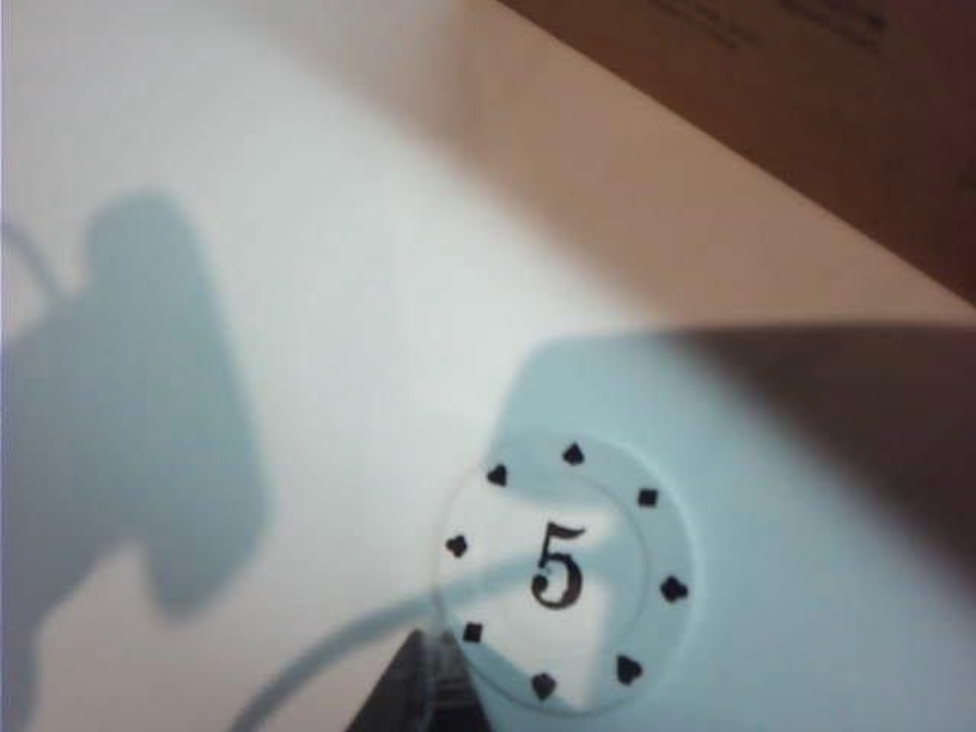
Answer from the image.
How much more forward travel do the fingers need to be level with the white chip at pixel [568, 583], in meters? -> 0.007 m
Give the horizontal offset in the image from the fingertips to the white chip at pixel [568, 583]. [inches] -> right: 0.8 in
